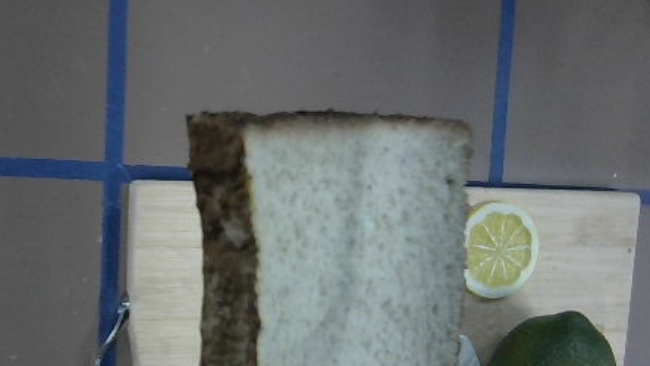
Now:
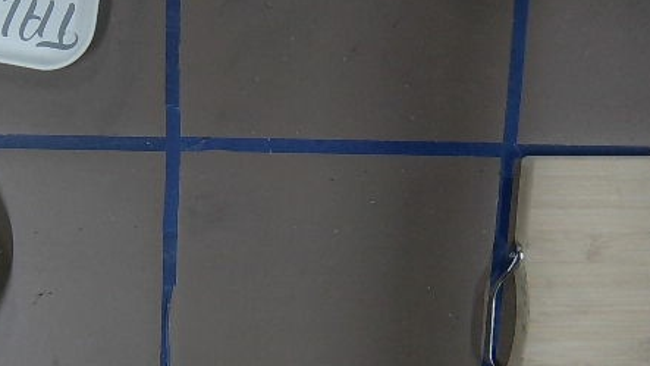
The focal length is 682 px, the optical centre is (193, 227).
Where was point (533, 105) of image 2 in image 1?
[141, 113]
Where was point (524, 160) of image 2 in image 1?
[131, 186]
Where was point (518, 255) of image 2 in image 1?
[125, 310]
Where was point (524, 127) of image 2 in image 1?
[132, 142]
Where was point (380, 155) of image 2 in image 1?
out of view
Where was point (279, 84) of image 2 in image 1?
out of view
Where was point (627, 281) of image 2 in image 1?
hidden
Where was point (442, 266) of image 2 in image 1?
[30, 328]
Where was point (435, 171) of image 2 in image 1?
[12, 198]
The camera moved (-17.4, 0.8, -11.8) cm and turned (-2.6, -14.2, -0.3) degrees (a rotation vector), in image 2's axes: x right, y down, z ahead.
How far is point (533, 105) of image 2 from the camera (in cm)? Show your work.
Match in image 1: (141, 113)
Lens distortion: small
Corrected for the turn = (141, 113) rotated by (2.6, 14.2, 0.3) degrees = (312, 79)
Disparity in x = 312 − 533 = -221 px
Pixels from centre = 312 − 193 = 119 px
Depth = (focal length × move right − pixels from centre × move ahead) ÷ disparity = (682 × (-17.4) − 119 × (-11.8)) ÷ (-221) = (-11866.8 − (-1404.2)) ÷ (-221) = -10462.6 ÷ (-221) = 47.3 cm
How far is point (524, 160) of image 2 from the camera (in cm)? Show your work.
Match in image 1: (131, 186)
Lens distortion: small
Corrected for the turn = (131, 186) rotated by (2.6, 14.2, 0.3) degrees = (302, 154)
Disparity in x = 302 − 524 = -222 px
Pixels from centre = 302 − 193 = 109 px
Depth = (focal length × move right − pixels from centre × move ahead) ÷ disparity = (682 × (-17.4) − 109 × (-11.8)) ÷ (-222) = (-11866.8 − (-1286.2)) ÷ (-222) = -10580.6 ÷ (-222) = 47.7 cm
